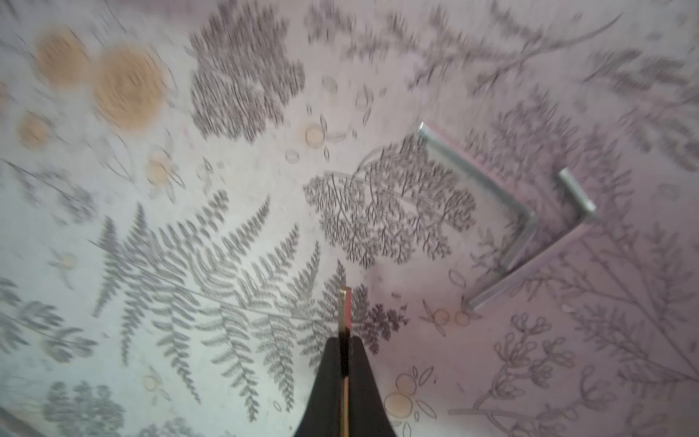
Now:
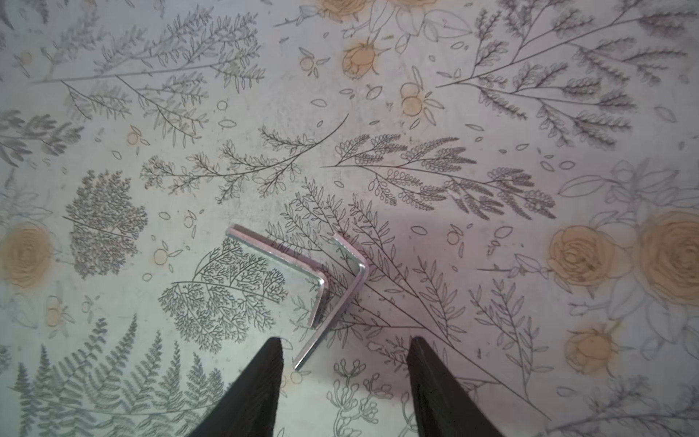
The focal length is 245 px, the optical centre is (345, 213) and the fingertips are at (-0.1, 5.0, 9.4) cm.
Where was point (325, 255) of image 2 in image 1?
[537, 191]
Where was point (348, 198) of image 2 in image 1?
[587, 127]
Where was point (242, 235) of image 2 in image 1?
[440, 137]
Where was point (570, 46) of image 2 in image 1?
out of view
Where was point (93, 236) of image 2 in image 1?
[224, 85]
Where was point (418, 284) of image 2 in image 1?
[645, 254]
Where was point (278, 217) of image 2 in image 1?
[486, 127]
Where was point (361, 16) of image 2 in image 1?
out of view
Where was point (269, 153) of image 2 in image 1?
[496, 39]
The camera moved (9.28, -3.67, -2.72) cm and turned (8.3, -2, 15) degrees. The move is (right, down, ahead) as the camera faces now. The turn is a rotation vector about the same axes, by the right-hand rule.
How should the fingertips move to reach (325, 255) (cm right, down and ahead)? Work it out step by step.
Same point in image 1: (537, 191)
Lens distortion: small
Without the rotation = (537, 191) rotated by (-8.3, 2, -15) degrees = (540, 175)
Shift in x = 540 - 325 = 215 px
Pixels from centre = 540 - 345 = 195 px
Depth = (focal length × move right - pixels from centre × move ahead) / shift = (245 × 9.28 - 195 × (-2.72)) / 215 = (2273.6 - (-530.4)) / 215 = 2804 / 215 = 13.0 cm
Right of the camera = (x - centre x) × depth / focal length = (325 - 345) × 13.0 / 245 = -1.1 cm
Down from the camera = (y - centre y) × depth / focal length = (255 - 213) × 13.0 / 245 = 2.2 cm
Offset = (right, down, depth) - fingertips = (-1.1, 2.2, 13.0) - (-0.1, 5.0, 9.4) = (-1.0, -2.8, 3.6) cm
Between the fingers? no
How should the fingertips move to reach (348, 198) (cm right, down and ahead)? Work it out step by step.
Same point in image 1: (587, 127)
Lens distortion: small
Without the rotation = (587, 127) rotated by (-8.3, 2, -15) degrees = (564, 104)
Shift in x = 564 - 348 = 216 px
Pixels from centre = 564 - 345 = 219 px
Depth = (focal length × move right - pixels from centre × move ahead) / shift = (245 × 9.28 - 219 × (-2.72)) / 216 = (2273.6 - (-595.68)) / 216 = 2869.28 / 216 = 13.3 cm
Right of the camera = (x - centre x) × depth / focal length = (348 - 345) × 13.3 / 245 = 0.2 cm
Down from the camera = (y - centre y) × depth / focal length = (198 - 213) × 13.3 / 245 = -0.8 cm
Offset = (right, down, depth) - fingertips = (0.2, -0.8, 13.3) - (-0.1, 5.0, 9.4) = (0.3, -5.8, 3.9) cm
Between the fingers? no
